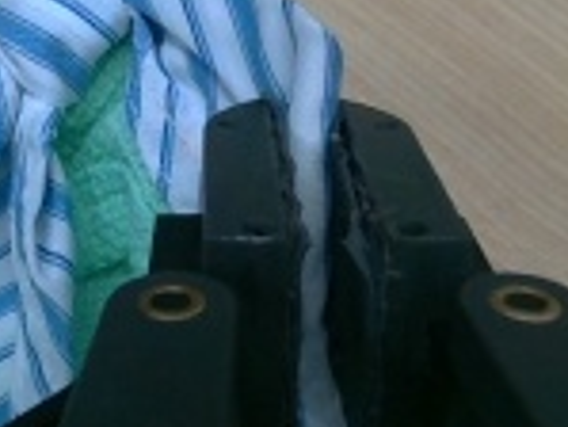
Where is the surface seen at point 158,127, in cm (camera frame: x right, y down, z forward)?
(-1.9, -1.3, 12.0)

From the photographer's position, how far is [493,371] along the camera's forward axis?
0.218 ft

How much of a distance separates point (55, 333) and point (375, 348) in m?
0.06

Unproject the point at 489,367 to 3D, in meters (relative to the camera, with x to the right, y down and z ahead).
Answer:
(0.016, 0.012, 0.067)

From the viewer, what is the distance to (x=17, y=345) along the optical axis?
0.12 meters

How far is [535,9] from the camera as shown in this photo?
182 mm

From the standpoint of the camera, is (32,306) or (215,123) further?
(32,306)

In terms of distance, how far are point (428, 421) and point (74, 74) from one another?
67 mm

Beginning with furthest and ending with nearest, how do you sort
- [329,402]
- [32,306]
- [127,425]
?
1. [32,306]
2. [329,402]
3. [127,425]

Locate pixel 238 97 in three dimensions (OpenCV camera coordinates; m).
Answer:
(-0.006, -0.015, 0.104)

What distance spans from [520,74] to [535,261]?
0.134ft

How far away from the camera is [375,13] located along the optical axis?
7.09 inches

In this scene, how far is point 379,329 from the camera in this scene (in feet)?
0.26

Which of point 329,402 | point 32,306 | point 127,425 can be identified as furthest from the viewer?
point 32,306

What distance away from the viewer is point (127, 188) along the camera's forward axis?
0.12 metres

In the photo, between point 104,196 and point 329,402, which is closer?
point 329,402

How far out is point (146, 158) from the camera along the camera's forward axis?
4.81 inches

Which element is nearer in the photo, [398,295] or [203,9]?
[398,295]

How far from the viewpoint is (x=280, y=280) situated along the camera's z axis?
0.08 metres

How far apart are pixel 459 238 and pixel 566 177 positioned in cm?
10.0

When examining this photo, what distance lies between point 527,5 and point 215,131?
11.4cm

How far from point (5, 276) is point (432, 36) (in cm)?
10.4

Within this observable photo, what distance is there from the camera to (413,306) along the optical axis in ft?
0.25
